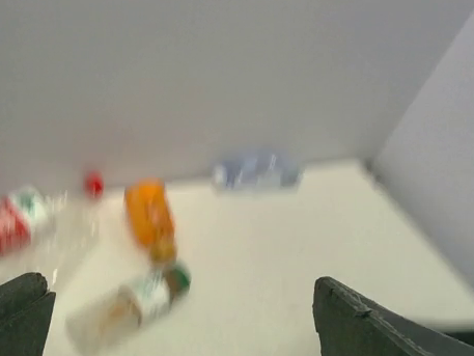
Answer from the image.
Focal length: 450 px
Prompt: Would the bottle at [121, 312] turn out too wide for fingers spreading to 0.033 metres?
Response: yes

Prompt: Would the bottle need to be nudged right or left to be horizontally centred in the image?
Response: right

